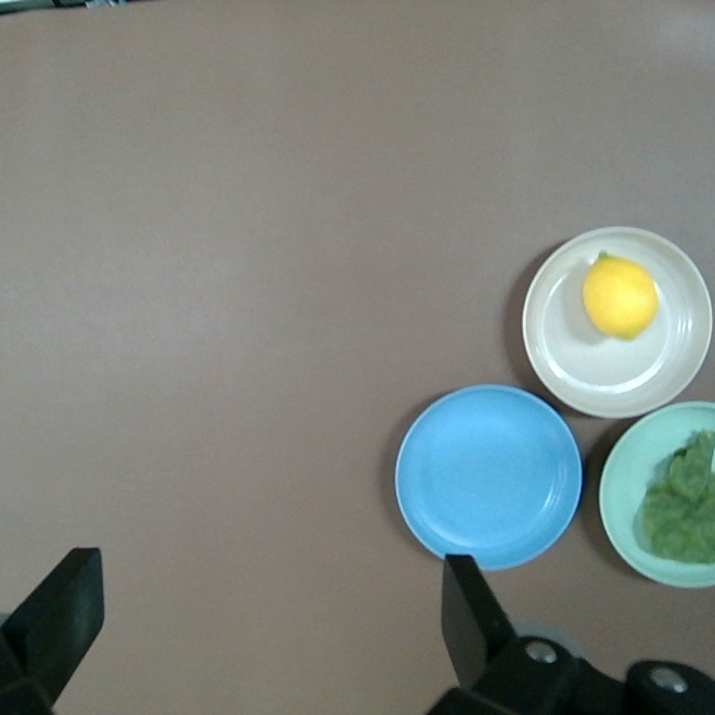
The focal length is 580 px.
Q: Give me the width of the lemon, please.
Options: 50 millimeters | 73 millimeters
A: 73 millimeters
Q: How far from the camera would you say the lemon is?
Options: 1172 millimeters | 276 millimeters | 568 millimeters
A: 568 millimeters
